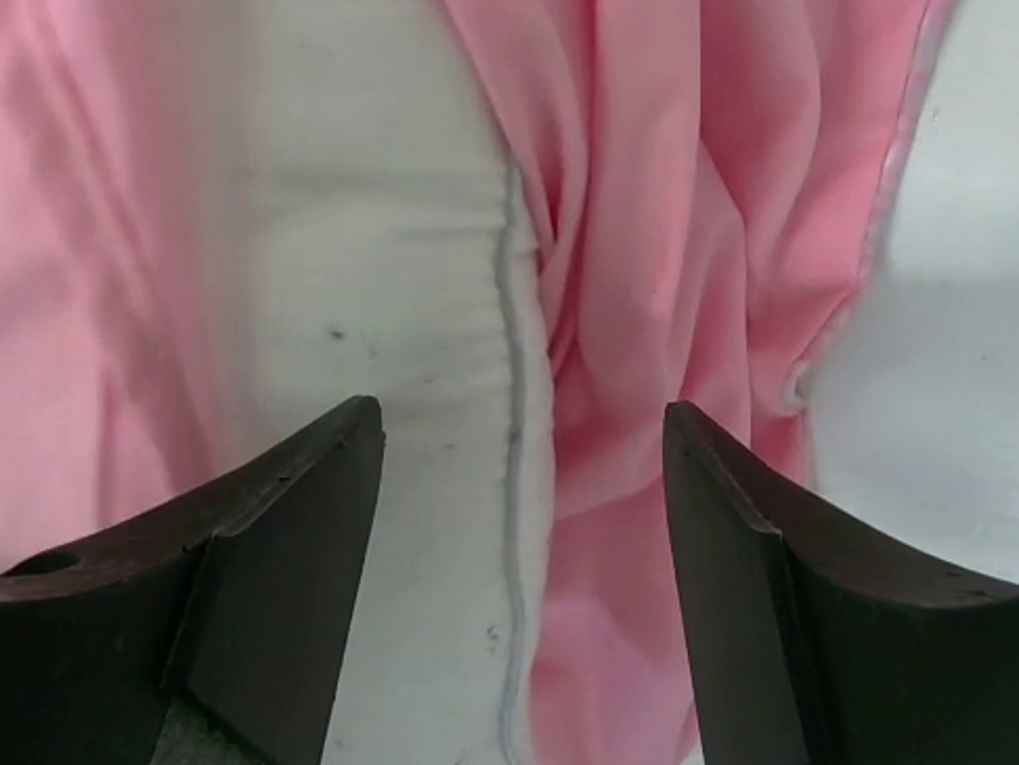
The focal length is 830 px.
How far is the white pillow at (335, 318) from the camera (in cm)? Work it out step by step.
Real span ≈ 5.9 cm
Opposite edges: (223, 333), (535, 292)
Span in pixels = sqrt((535 - 223)^2 + (333 - 292)^2) = 315 px
Depth = focal length * real span / span in pixels = 830 * 5.9 / 315 = 15.5 cm
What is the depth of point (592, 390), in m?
0.194
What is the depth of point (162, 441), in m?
0.148
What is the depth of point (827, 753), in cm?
6.4
